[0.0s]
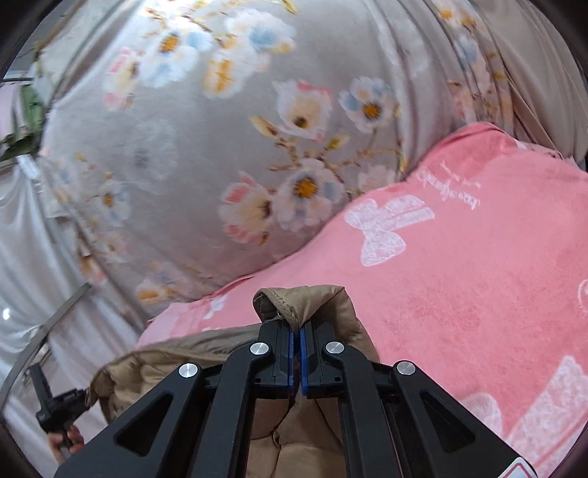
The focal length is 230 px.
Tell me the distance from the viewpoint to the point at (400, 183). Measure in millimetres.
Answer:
640 millimetres.
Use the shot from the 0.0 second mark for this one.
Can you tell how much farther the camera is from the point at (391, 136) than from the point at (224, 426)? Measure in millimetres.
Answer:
524 millimetres.
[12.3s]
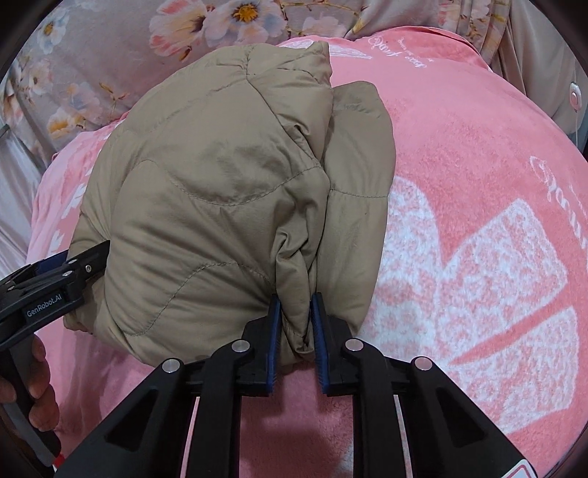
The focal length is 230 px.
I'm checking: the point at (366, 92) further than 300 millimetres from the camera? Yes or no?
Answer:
No.
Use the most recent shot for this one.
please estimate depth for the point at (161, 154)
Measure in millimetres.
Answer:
99 millimetres.
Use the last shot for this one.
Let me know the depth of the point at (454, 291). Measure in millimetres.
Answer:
111 millimetres.
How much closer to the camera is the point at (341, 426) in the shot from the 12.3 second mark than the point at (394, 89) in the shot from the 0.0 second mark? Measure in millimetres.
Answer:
396 millimetres.
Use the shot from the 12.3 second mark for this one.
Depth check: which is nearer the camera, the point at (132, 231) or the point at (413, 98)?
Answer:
The point at (132, 231).
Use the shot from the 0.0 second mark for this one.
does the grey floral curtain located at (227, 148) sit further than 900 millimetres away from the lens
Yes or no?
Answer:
No.
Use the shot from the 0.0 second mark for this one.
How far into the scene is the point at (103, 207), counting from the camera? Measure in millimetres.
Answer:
575 millimetres.
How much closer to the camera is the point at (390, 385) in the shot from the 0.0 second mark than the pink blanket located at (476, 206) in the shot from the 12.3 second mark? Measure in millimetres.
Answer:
67 millimetres.
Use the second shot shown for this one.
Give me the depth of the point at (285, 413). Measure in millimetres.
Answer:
99 millimetres.
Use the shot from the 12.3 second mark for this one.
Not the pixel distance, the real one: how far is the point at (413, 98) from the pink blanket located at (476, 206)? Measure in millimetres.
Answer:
191 millimetres.
